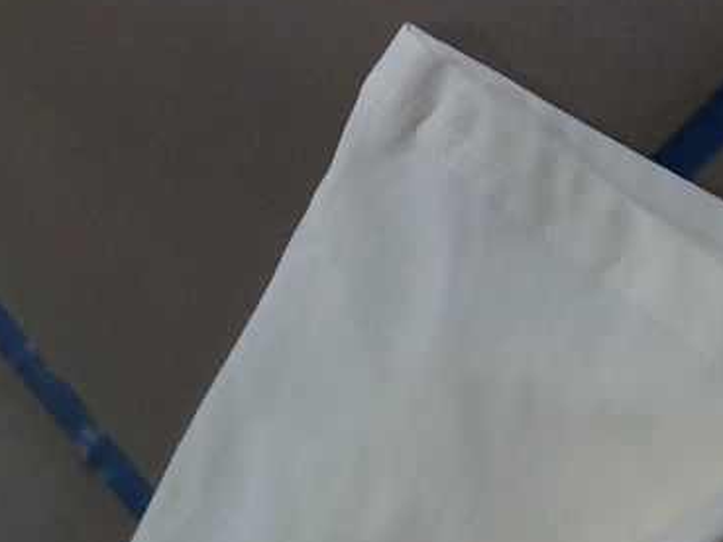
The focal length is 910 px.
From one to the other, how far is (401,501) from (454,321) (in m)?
0.045

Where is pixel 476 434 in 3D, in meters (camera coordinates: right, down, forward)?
(0.027, 0.038, 0.214)

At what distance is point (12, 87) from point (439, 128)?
130mm

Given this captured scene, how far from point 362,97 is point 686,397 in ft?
0.341

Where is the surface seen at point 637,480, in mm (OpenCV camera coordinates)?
(61, 47, 200)

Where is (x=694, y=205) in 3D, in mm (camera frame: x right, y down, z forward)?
(73, -14, 192)

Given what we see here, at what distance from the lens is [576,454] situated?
8.07 inches

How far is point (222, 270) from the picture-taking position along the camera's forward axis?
0.244 meters

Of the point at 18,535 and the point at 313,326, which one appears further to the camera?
the point at 18,535

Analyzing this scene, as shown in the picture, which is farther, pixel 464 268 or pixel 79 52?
pixel 79 52

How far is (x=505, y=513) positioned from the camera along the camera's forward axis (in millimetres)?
212

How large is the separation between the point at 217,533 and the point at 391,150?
0.108m

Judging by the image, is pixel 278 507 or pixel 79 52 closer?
pixel 278 507

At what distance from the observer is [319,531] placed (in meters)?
0.230

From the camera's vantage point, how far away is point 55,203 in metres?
0.264

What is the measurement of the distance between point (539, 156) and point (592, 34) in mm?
32

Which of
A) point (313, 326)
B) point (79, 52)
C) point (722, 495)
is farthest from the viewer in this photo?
point (79, 52)

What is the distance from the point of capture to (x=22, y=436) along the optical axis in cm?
27.0

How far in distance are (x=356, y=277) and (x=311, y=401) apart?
0.033 meters

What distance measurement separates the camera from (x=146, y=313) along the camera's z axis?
0.253 metres

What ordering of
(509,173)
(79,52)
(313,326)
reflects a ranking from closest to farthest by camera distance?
(509,173), (313,326), (79,52)

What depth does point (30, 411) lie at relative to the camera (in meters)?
0.269

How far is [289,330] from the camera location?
0.234 metres
